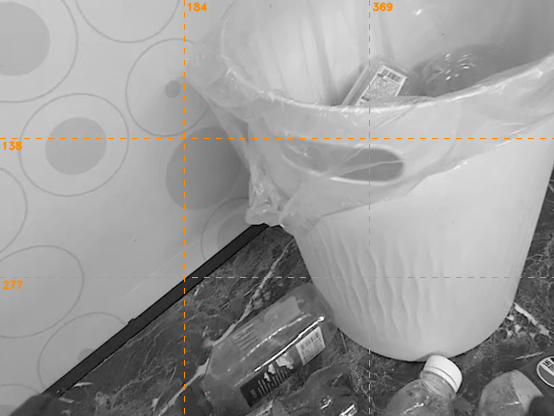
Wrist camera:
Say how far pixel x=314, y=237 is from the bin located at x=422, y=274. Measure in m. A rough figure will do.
0.08 m

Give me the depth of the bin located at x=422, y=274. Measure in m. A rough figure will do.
0.35 m

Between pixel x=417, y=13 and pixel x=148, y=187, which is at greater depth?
pixel x=148, y=187

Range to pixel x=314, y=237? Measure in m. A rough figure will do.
0.37 m

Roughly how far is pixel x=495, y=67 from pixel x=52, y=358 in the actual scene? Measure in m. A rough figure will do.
0.56 m

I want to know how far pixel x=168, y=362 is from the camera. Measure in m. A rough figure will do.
0.53 m

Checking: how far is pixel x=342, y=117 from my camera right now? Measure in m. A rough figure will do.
0.25 m

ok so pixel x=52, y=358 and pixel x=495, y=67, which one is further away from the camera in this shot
pixel x=52, y=358

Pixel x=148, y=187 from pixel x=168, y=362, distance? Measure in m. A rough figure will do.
0.18 m

